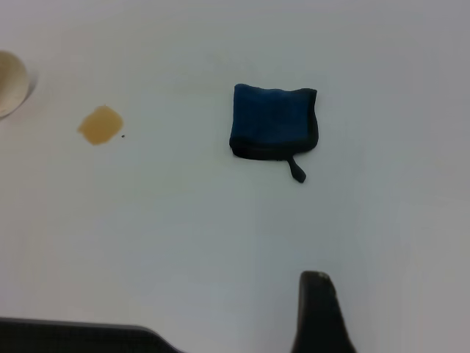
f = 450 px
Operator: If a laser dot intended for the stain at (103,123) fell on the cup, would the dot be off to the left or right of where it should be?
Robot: Left
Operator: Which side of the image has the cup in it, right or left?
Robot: Left
